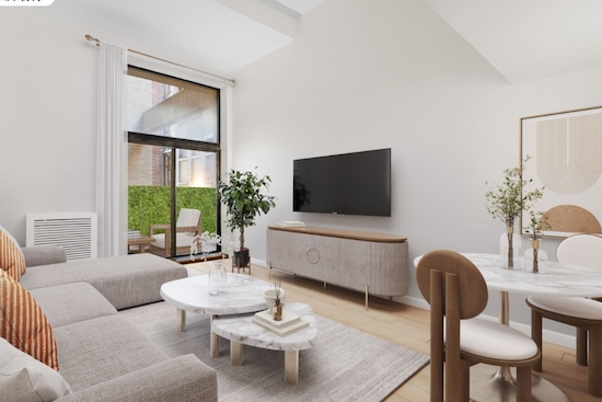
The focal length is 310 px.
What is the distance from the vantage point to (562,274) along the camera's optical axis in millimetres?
1693

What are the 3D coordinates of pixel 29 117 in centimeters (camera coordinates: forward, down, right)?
(345, -98, -320)

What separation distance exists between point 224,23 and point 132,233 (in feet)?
10.4

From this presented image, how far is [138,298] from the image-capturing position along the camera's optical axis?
8.88ft

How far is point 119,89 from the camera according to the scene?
3.99 metres

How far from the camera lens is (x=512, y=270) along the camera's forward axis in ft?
5.85

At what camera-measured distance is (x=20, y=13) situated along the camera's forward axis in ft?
11.1

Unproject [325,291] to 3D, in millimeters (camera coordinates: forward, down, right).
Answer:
(3513, 1026, 267)

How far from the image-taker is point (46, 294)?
1931 mm

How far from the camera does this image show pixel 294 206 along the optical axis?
13.6ft

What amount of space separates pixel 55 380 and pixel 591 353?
243cm

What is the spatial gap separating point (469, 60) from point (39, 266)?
4222mm

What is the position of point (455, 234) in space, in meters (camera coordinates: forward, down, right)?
(2.84, 0.30, 1.38)

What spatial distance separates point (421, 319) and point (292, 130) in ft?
9.16

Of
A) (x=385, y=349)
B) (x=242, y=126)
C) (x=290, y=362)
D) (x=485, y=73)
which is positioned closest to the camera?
(x=290, y=362)

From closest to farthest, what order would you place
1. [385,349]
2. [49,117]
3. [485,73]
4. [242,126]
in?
[385,349] → [485,73] → [49,117] → [242,126]

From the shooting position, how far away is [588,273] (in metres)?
1.72

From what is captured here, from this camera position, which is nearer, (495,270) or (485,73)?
(495,270)

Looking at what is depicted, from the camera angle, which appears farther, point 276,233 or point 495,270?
point 276,233

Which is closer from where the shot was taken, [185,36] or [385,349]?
[385,349]

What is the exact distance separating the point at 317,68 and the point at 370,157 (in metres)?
1.48

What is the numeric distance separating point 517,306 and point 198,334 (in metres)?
2.51

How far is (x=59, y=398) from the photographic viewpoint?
2.57 ft
